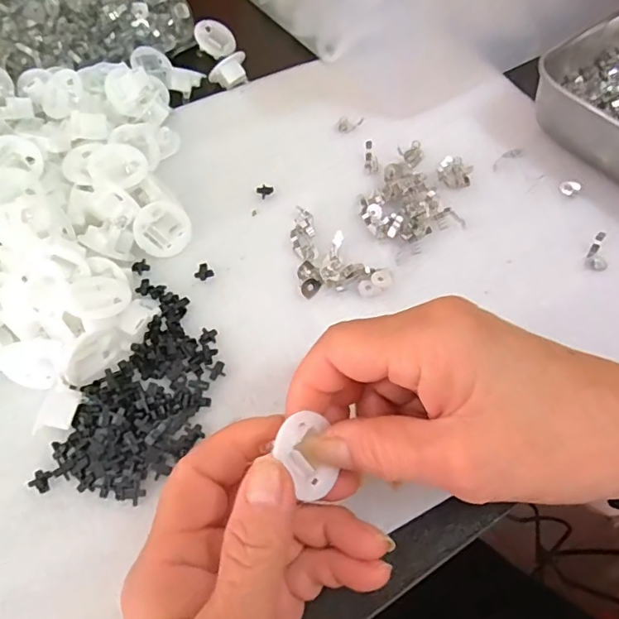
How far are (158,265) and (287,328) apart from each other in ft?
0.294

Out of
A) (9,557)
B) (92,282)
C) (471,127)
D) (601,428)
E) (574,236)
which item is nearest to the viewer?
(601,428)

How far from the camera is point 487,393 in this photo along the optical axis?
163 millimetres

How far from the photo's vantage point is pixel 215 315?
0.955 ft

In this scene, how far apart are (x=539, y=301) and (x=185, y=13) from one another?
1.164 feet

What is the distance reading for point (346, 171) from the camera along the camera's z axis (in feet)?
1.128

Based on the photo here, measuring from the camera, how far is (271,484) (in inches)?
7.11

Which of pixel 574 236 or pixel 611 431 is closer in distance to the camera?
pixel 611 431

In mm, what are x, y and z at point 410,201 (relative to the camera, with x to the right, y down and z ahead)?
(63, -67, 324)

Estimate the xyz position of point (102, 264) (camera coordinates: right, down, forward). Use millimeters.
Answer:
(-112, -24, 281)

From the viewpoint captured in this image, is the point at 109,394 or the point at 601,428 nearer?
the point at 601,428

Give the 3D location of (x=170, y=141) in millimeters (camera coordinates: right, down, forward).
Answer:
(-97, -116, 361)

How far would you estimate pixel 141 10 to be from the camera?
0.387 m

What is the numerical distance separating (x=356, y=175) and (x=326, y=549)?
0.750 feet

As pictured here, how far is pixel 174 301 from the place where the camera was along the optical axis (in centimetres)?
29.4

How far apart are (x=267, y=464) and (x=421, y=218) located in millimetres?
195

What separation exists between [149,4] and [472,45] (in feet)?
0.808

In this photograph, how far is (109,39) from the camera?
1.289 ft

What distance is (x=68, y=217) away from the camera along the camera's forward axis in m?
0.299

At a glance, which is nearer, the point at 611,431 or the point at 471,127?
the point at 611,431

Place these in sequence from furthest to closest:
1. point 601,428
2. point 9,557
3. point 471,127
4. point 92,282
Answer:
point 471,127, point 92,282, point 9,557, point 601,428

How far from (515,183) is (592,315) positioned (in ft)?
0.320

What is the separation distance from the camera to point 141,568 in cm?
17.9
